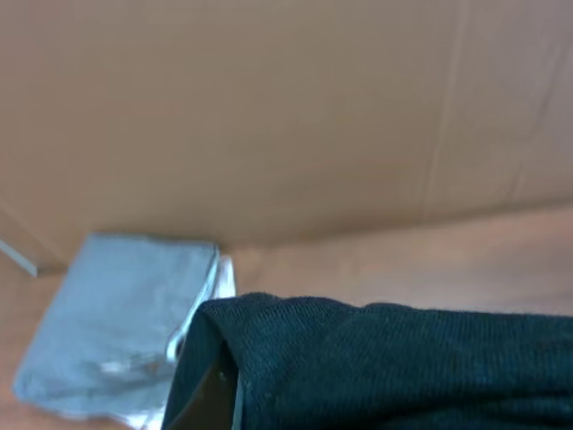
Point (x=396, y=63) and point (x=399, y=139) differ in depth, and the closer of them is point (x=396, y=63).
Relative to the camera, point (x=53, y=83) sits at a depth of 16.8 inches.
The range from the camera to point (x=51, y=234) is 25.5 inches.
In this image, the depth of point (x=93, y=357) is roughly 19.4 inches.
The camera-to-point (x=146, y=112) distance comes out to 18.6 inches.
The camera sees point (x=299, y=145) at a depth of 21.0 inches.
